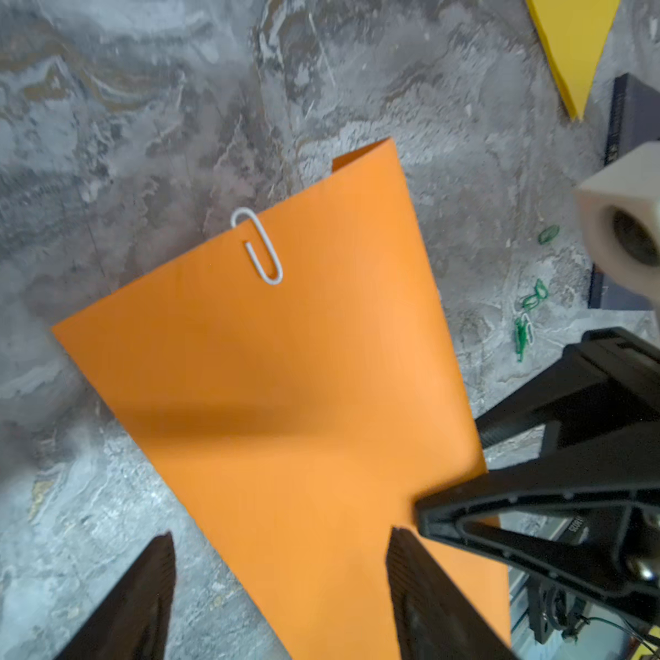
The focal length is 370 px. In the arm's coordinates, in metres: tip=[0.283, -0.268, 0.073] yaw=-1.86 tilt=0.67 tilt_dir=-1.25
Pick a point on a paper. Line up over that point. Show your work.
Paper: at (281, 562)
Where the gripper would land: (230, 493)
Gap right in the picture ≈ 0.021 m
Gap up in the picture ≈ -0.030 m
Picture right, in the arm's axes = (cos(yaw), sin(yaw)) = (cos(-1.86), sin(-1.86)) = (-0.285, -0.958)
Picture up, in the arm's axes = (-sin(yaw), cos(yaw)) = (0.958, -0.285)
Move = gap right * picture right + gap up * picture up = 0.021 * (-0.285, -0.958) + (-0.030) * (0.958, -0.285) = (-0.035, -0.012) m
Goal = tip + move = (0.283, -0.268) + (-0.035, -0.012) = (0.248, -0.280) m
Length of the move = sqrt((-0.035)^2 + (-0.012)^2) = 0.037 m
Lined up to begin with (within 0.02 m)? 0.037 >= 0.02, so no
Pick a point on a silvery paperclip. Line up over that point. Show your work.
Silvery paperclip: at (257, 246)
Where the gripper would land: (230, 493)
Gap right in the picture ≈ -0.001 m
Gap up in the picture ≈ 0.073 m
Picture right, in the arm's axes = (cos(yaw), sin(yaw)) = (cos(-1.86), sin(-1.86)) = (-0.285, -0.958)
Picture up, in the arm's axes = (-sin(yaw), cos(yaw)) = (0.958, -0.285)
Move = gap right * picture right + gap up * picture up = -0.001 * (-0.285, -0.958) + 0.073 * (0.958, -0.285) = (0.070, -0.020) m
Goal = tip + move = (0.283, -0.268) + (0.070, -0.020) = (0.353, -0.288) m
Length of the move = sqrt(0.070^2 + (-0.020)^2) = 0.073 m
Lined up to begin with (within 0.02 m)? 0.073 >= 0.02, so no
